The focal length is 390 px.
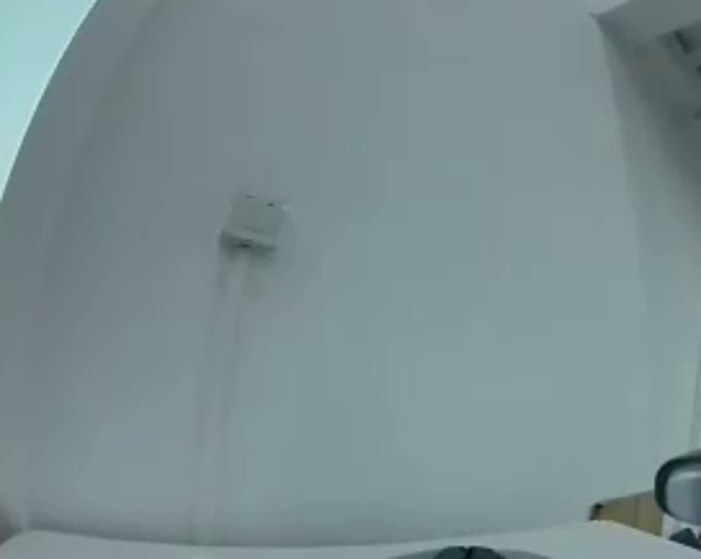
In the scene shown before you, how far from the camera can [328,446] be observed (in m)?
0.632

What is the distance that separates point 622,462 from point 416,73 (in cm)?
125.4

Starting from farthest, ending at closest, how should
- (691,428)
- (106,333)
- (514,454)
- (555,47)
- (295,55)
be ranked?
(691,428) > (555,47) > (514,454) > (295,55) > (106,333)

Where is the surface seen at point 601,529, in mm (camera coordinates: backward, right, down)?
(-633, 548, 564)

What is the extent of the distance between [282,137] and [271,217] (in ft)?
0.472

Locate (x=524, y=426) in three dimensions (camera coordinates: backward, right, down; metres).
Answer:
(-0.797, 0.397, 0.340)

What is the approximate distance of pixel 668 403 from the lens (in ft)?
3.587

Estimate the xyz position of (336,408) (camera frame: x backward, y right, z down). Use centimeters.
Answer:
(-64.7, -3.0, 21.6)

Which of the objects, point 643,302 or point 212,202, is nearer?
point 212,202

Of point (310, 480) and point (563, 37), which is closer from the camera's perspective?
point (310, 480)

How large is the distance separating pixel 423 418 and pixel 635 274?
88.9 centimetres

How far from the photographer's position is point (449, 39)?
32.32 inches

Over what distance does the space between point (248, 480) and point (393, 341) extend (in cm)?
34.0

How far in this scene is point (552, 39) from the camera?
3.176 feet

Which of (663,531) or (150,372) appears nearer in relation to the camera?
(150,372)

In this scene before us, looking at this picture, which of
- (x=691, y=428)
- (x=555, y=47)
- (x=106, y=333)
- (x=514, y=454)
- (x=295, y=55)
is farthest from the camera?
(x=691, y=428)

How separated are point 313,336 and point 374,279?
14.8 centimetres

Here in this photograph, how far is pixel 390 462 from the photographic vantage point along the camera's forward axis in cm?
66.7

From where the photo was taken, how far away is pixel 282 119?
2.198ft

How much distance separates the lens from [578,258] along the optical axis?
91.8 cm

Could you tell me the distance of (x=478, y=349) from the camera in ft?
2.513

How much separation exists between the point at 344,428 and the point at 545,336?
21.08 inches

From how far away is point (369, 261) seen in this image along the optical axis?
69.9 centimetres
